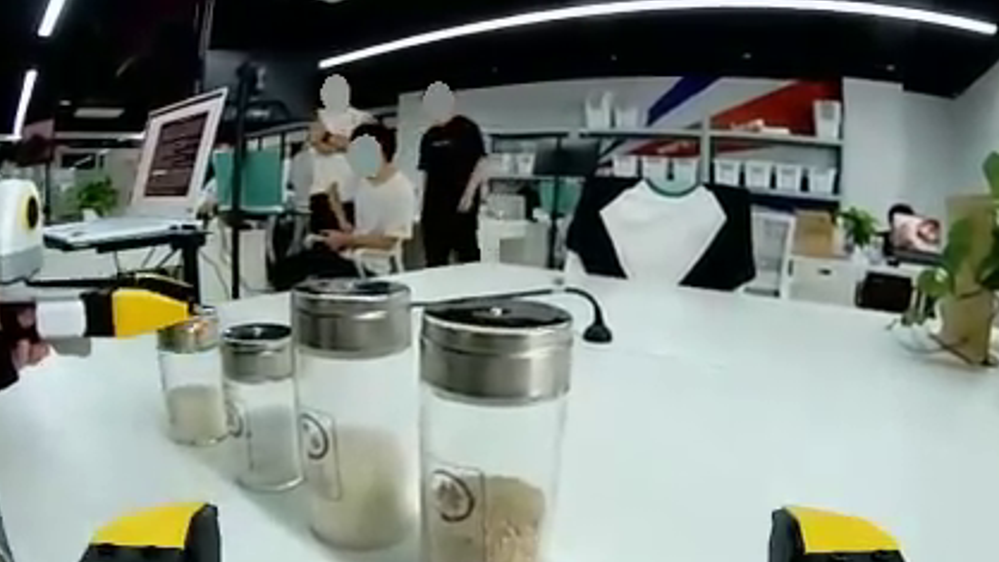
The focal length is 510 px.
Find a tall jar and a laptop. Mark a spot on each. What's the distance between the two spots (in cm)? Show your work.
Tall jar: at (495, 359), depth ≈ 15.4 cm
Laptop: at (182, 130), depth ≈ 80.8 cm
Offset in the image plane ≈ 68.3 cm
Depth offset = 80.8 - 15.4 = 65.4 cm
Total distance = √(offset in the image plane² + depth offset²) = √(68.3² + 65.4²) = 94.6 cm
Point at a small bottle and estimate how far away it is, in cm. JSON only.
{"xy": [256, 347], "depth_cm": 23.4}
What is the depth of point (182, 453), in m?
0.27
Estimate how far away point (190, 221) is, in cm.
74.9
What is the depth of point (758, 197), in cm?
425.3
